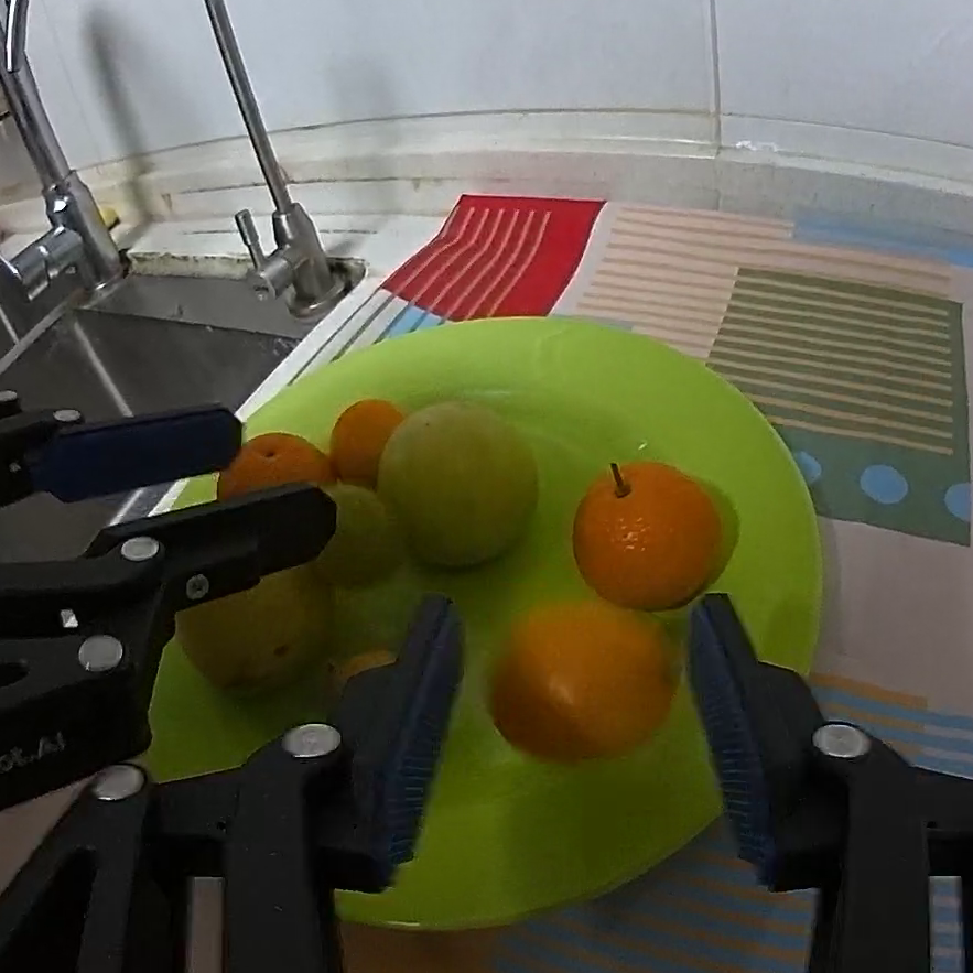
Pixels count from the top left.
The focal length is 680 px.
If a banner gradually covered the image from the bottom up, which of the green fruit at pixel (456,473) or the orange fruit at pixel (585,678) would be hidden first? the orange fruit
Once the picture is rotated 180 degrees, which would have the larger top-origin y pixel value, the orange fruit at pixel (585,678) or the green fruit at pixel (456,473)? the green fruit
